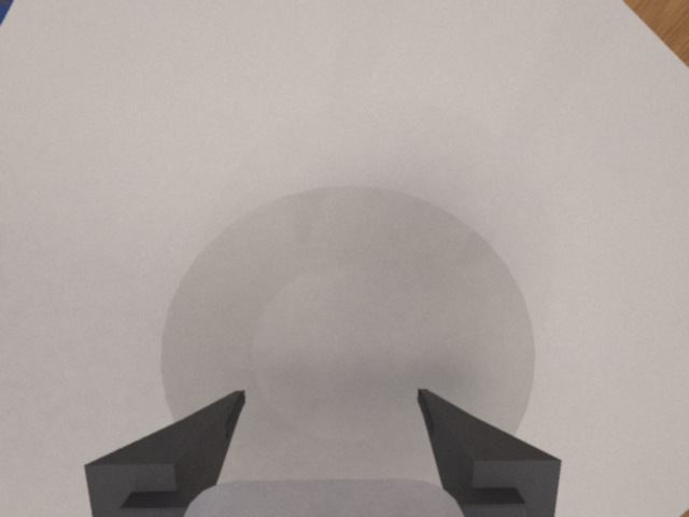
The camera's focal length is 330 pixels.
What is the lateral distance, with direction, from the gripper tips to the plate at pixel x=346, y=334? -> right: 7 mm
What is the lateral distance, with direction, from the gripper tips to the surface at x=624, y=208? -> right: 163 mm
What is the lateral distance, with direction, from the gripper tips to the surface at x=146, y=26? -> left: 93 mm
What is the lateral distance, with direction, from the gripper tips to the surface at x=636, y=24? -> right: 154 mm
